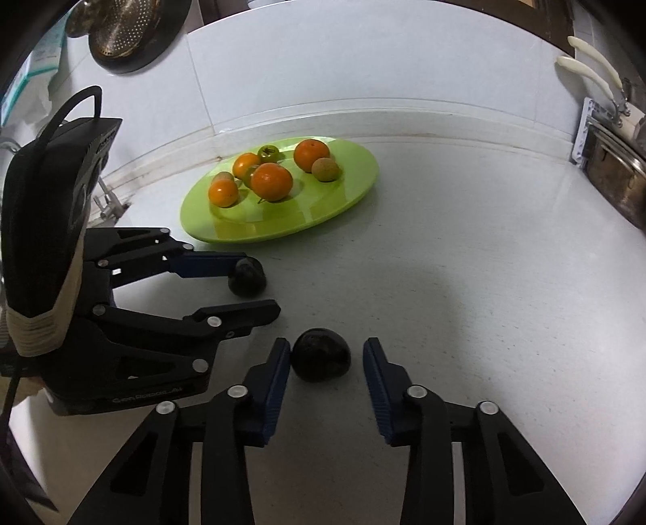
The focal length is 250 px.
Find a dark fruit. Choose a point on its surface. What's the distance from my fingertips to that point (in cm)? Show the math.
Where the fingertips would meet: at (328, 345), depth ≈ 12.9 cm
Dark fruit: at (319, 354), depth ≈ 11.1 cm
Ahead = object depth - fingertip depth = 11.1 - 12.9 = -1.8 cm
Right of the fingertips ≈ -0.4 cm
Down from the fingertips ≈ -0.1 cm
Total distance = sqrt(ahead^2 + right^2 + down^2) = sqrt((-1.8)^2 + (-0.4)^2 + (-0.1)^2) = 1.8 cm
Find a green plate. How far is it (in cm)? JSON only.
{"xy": [313, 201], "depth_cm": 22.4}
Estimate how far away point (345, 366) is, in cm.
11.7
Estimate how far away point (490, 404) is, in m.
0.064
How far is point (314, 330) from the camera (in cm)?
12.1
